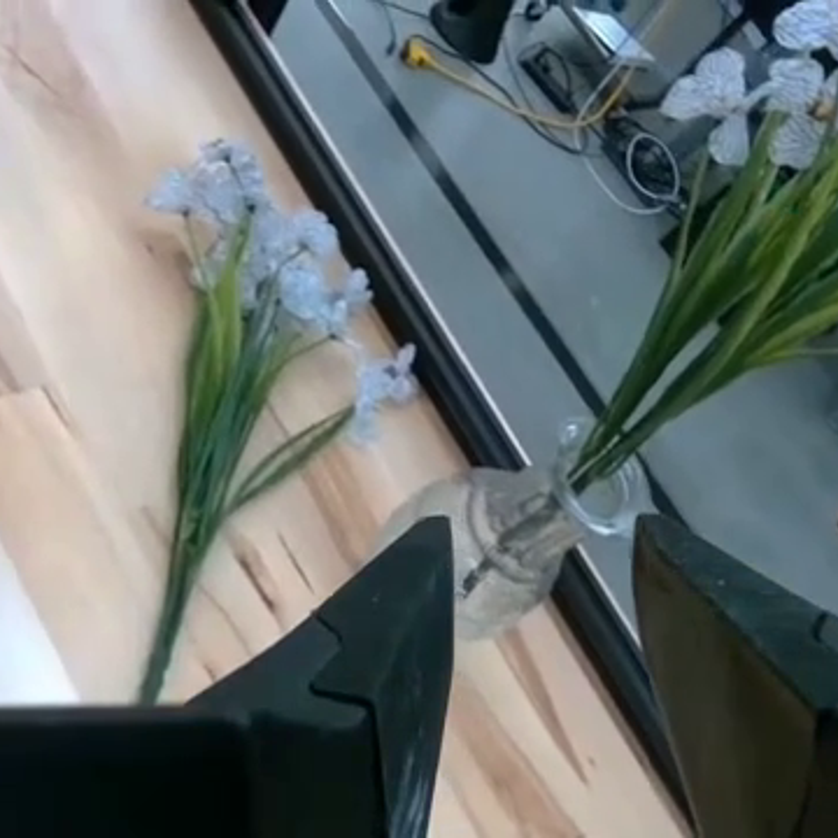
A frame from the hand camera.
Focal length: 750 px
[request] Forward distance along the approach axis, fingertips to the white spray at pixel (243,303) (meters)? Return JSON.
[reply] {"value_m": 0.263}
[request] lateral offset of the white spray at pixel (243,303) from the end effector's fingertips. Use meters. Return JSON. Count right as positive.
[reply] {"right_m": -0.123}
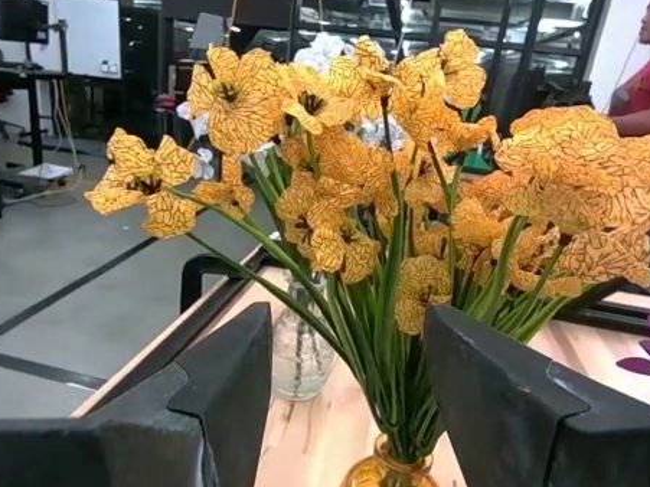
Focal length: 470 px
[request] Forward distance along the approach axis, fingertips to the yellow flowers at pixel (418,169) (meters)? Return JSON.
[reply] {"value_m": 0.075}
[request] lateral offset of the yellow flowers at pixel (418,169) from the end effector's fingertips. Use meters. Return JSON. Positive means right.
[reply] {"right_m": 0.031}
